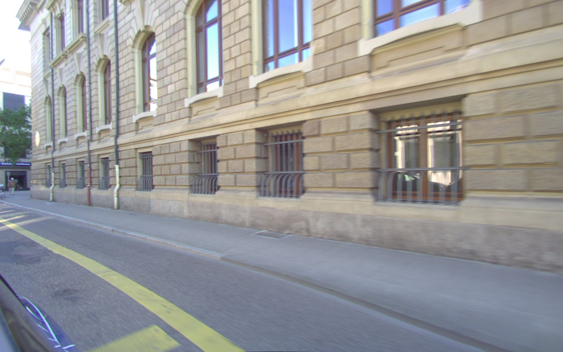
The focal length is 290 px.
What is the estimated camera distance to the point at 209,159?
32.3ft

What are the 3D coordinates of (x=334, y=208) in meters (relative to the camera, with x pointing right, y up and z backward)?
(1.23, -0.70, -6.25)

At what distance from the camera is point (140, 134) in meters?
12.5

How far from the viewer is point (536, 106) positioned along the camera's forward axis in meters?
4.19

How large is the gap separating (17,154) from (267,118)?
51.7 m

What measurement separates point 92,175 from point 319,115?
47.0ft

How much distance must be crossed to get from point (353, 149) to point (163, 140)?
7679mm

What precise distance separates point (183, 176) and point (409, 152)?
290 inches

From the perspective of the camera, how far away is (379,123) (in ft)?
19.9

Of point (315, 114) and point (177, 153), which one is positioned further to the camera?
point (177, 153)

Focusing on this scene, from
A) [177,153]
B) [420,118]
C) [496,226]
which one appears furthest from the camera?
[177,153]

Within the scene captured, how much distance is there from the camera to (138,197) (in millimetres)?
12225

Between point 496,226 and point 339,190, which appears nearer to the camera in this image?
point 496,226

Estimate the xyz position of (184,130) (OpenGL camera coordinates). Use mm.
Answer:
(-3174, 1454, -9968)

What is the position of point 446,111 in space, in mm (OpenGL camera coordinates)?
(3095, 1124, -5350)

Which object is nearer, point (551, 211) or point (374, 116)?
point (551, 211)

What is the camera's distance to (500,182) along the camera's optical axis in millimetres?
4479

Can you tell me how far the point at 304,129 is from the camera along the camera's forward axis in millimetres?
6836

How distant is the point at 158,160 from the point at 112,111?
17.3 ft

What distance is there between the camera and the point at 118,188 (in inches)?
535

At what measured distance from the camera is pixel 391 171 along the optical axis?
5913mm

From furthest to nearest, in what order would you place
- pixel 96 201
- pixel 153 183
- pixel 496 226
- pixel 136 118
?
pixel 96 201
pixel 136 118
pixel 153 183
pixel 496 226

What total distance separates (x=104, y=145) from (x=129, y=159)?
2.74 meters
